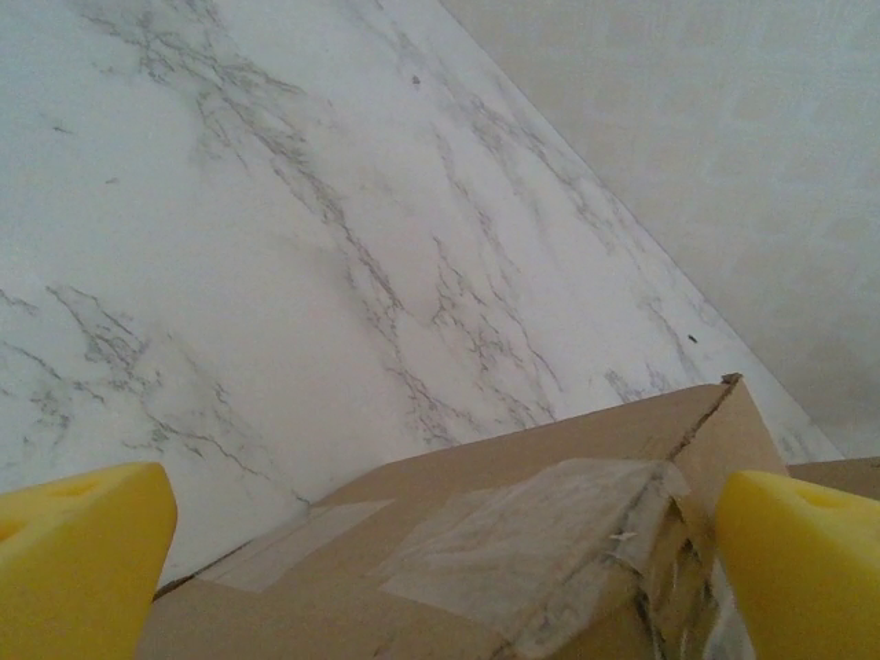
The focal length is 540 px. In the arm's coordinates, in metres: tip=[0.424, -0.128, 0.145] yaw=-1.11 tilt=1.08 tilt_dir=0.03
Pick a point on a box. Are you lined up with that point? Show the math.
Box: at (554, 539)
Where the gripper would land, going straight down: (213, 525)
Offset right in the image ≈ 0.009 m
Offset up in the image ≈ -0.008 m
Image right, in the arm's axes = (cos(yaw), sin(yaw)) = (cos(-1.11), sin(-1.11)) = (0.445, -0.896)
Image up, in the arm's axes = (-sin(yaw), cos(yaw)) = (0.896, 0.445)
Move = offset right * image right + offset up * image up = 0.009 * (0.445, -0.896) + (-0.008) * (0.896, 0.445) = (-0.003, -0.012) m
Target = tip + move = (0.424, -0.128) + (-0.003, -0.012) = (0.421, -0.140) m
Distance to move = sqrt((-0.003)^2 + (-0.012)^2) = 0.012 m
Lined up (within 0.02 m)? 0.012 < 0.02, so yes
